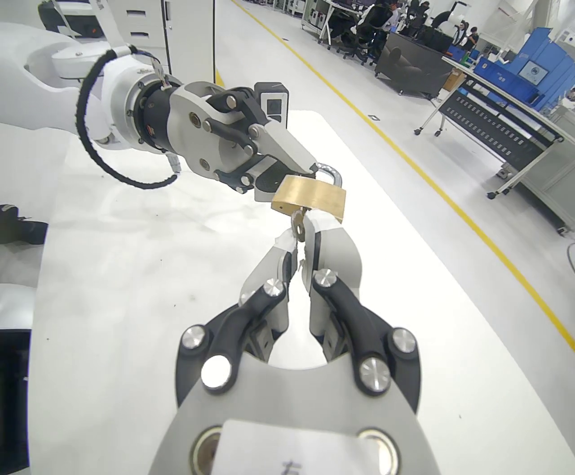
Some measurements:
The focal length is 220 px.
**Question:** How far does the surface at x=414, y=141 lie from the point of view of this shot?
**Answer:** Close to 2.41 m.

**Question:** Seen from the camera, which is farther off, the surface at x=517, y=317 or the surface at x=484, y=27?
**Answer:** Looks like the surface at x=484, y=27.

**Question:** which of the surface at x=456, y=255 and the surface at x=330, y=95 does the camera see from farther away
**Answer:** It would be the surface at x=330, y=95.

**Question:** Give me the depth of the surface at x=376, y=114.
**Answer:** Close to 2.67 m.

